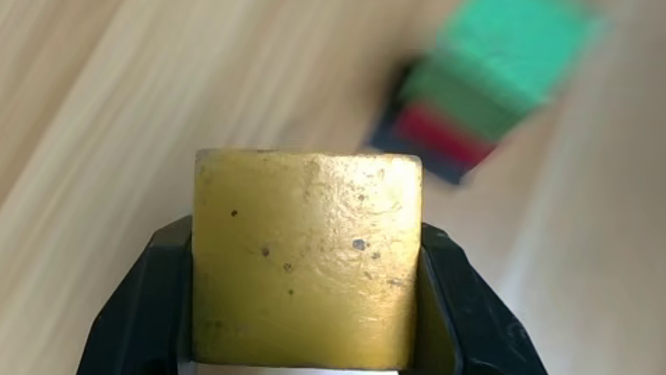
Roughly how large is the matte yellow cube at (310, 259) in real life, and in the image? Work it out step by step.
True span ≈ 4.0 cm
Opposite edges: (193, 255), (415, 264)
Span in the image = √((415 − 193)² + (264 − 255)²) = 222 px
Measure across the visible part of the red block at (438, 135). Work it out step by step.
True span ≈ 3.8 cm
Opposite edges: (400, 113), (481, 160)
Span in the image = √((481 − 400)² + (160 − 113)²) = 94 px
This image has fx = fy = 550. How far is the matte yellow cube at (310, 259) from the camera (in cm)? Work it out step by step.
Distance from the camera = focal length × true span / span in the image = 550 × 4.0 / 222 = 9.9 cm
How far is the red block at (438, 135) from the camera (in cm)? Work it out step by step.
Distance from the camera = focal length × true span / span in the image = 550 × 3.8 / 94 = 22.2 cm
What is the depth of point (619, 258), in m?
0.232
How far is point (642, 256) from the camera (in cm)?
23.2
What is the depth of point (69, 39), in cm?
26.2
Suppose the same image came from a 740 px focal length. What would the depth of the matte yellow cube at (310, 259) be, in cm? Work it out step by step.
Distance from the camera = focal length × true span / span in the image = 740 × 4.0 / 222 = 13.3 cm
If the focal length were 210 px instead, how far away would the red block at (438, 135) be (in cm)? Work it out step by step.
Distance from the camera = focal length × true span / span in the image = 210 × 3.8 / 94 = 8.5 cm
